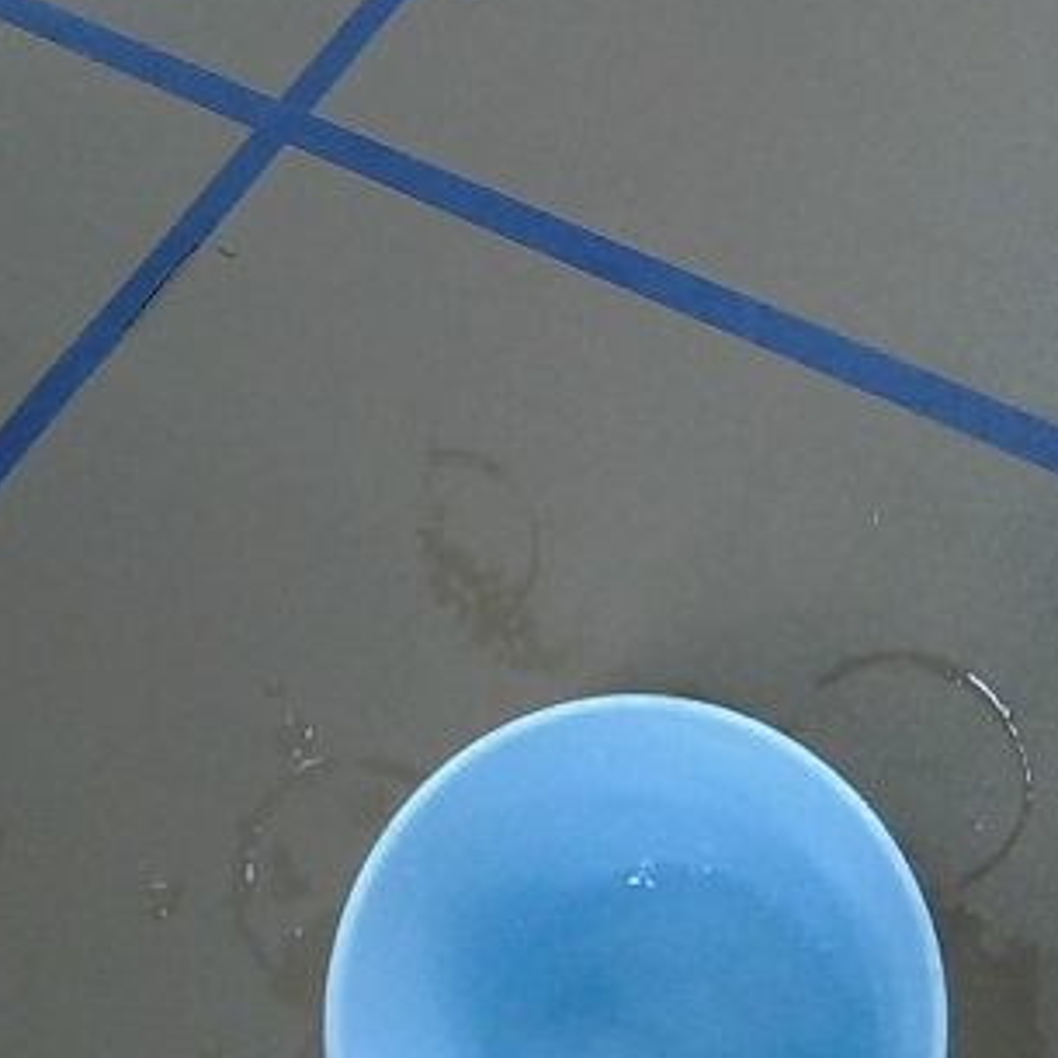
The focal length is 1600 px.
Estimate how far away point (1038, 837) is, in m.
0.28
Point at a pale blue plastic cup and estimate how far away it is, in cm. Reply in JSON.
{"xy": [640, 945], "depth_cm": 26.4}
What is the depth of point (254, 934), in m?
0.29
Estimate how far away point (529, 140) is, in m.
0.38
